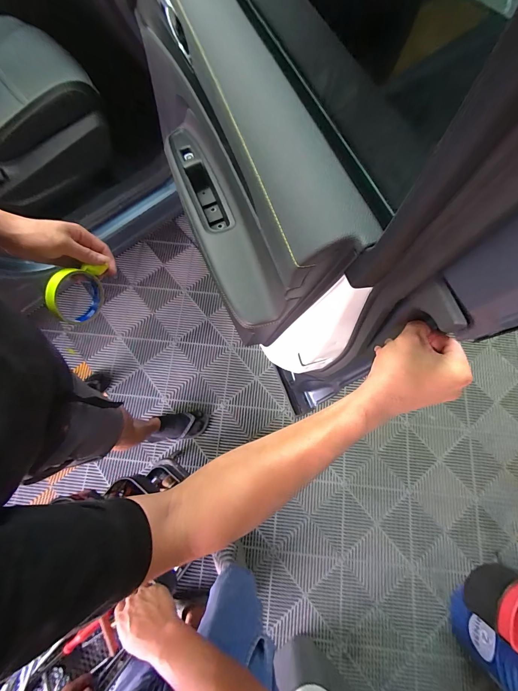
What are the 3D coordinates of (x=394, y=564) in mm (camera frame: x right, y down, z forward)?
(550, 885, 1215)

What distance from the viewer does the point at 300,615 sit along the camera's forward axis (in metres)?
1.152

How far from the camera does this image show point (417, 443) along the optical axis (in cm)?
134.9

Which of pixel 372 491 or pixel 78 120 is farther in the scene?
pixel 372 491

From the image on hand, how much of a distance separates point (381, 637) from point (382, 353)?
4.658ft

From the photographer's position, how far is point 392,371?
0.967 ft

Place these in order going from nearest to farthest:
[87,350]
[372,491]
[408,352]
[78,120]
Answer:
[408,352]
[78,120]
[372,491]
[87,350]

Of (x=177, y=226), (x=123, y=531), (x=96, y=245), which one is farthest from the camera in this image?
(x=177, y=226)

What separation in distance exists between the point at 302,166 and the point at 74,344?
1488 mm

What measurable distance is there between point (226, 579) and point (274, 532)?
0.542 m

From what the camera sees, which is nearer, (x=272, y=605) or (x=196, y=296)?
(x=272, y=605)

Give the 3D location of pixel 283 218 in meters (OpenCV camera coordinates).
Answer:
(0.026, -0.132, 0.313)

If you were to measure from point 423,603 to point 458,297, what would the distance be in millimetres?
1506

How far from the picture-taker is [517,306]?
6.38 inches

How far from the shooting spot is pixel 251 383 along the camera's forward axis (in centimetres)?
144.0

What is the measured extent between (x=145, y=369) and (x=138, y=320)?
0.261 meters

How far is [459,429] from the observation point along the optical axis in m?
1.361

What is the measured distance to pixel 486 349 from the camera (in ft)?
4.835

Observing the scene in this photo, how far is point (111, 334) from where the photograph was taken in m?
1.494

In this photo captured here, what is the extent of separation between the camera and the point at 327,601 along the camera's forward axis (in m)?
1.188

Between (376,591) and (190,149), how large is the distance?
164.2 centimetres

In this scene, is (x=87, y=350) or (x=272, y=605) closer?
(x=272, y=605)

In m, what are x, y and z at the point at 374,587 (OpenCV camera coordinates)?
(0.462, 0.964, 1.199)
